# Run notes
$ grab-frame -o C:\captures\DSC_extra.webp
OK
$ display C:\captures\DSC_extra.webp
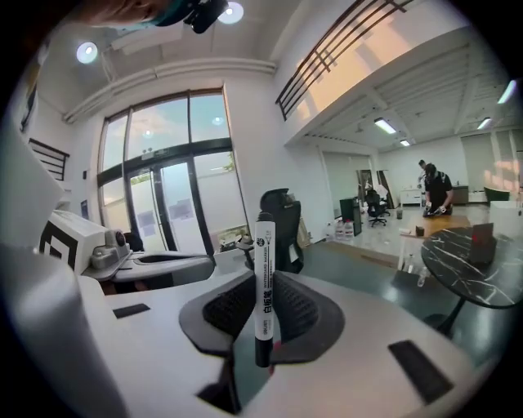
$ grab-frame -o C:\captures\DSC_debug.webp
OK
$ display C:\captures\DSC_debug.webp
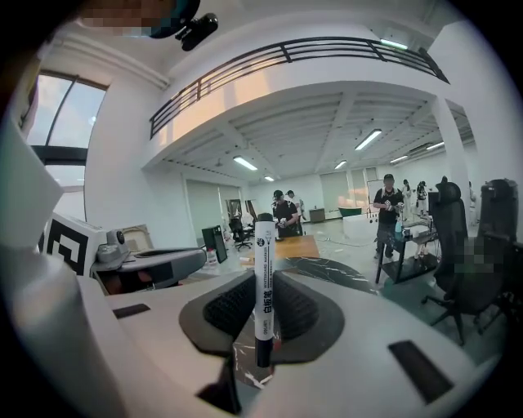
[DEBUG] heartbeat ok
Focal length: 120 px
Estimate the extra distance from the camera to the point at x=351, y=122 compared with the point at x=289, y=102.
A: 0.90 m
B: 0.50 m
B: 0.50 m

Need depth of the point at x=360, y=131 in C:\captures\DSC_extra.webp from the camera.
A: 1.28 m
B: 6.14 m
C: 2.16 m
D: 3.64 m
C: 2.16 m

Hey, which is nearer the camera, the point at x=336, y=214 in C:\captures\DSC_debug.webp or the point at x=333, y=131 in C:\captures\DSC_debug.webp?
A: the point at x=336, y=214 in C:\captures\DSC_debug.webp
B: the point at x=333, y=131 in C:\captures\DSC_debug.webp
B: the point at x=333, y=131 in C:\captures\DSC_debug.webp

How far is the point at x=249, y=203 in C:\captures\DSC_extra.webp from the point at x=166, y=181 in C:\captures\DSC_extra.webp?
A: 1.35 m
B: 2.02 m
B: 2.02 m

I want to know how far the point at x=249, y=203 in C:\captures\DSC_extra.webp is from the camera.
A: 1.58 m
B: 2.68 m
B: 2.68 m

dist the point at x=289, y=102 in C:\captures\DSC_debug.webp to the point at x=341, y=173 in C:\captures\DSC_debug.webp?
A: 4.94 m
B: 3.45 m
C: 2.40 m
A: 4.94 m

